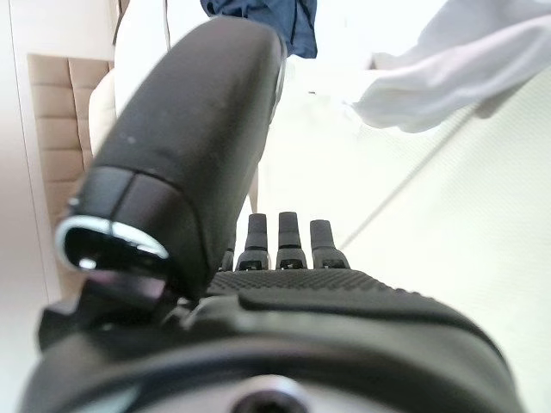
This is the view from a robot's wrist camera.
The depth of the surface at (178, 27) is 73.6 cm.
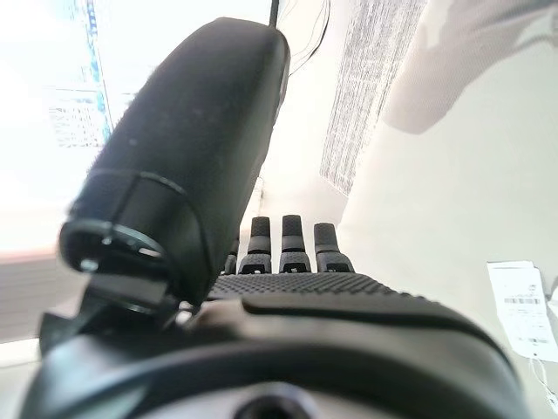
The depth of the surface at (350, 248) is 67.0 cm.
